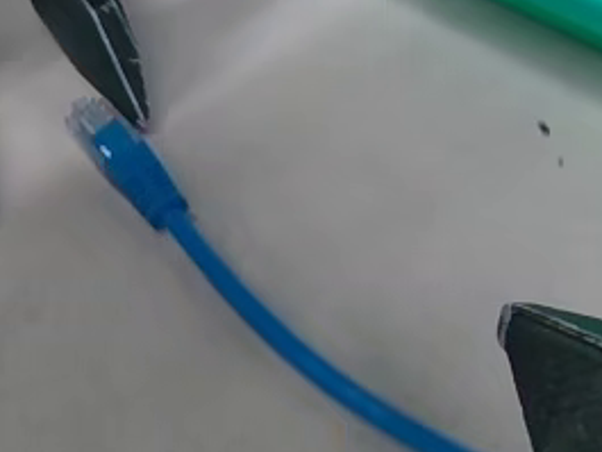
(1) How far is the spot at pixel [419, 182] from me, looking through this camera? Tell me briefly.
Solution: Looking through the camera, the spot at pixel [419, 182] is about 197 mm away.
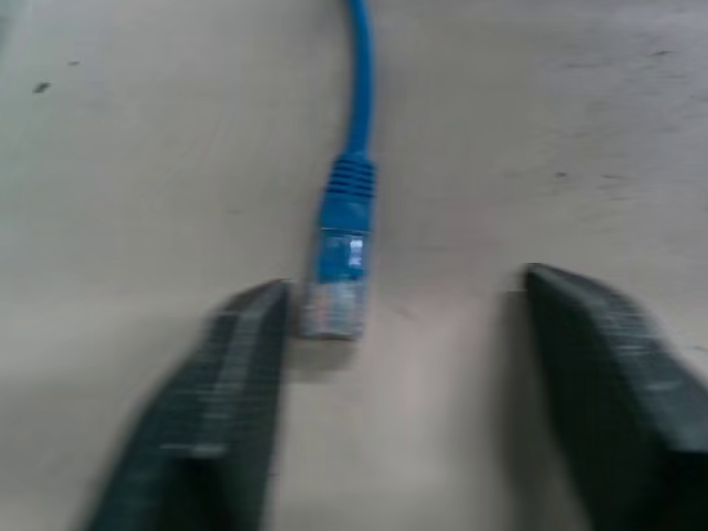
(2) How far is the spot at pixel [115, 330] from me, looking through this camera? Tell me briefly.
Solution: Looking through the camera, the spot at pixel [115, 330] is about 103 mm away.
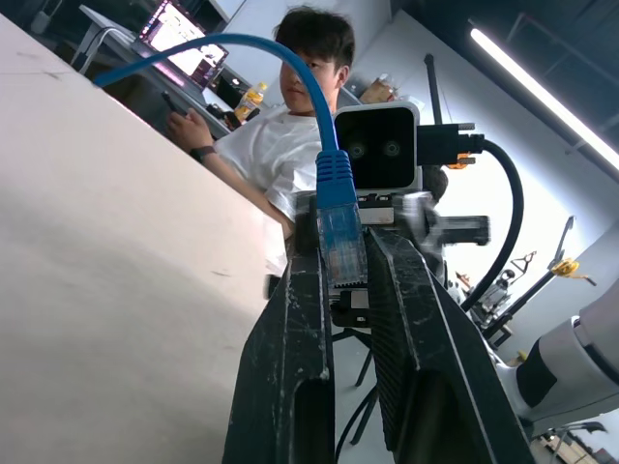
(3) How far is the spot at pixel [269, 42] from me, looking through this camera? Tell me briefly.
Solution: Looking through the camera, the spot at pixel [269, 42] is about 170 mm away.
